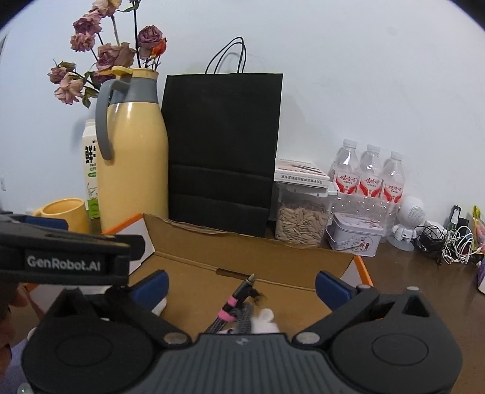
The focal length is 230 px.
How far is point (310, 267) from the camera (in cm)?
29.5
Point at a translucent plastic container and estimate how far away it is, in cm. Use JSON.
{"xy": [303, 207], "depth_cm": 41.7}
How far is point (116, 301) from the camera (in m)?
0.073
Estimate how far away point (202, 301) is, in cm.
27.1
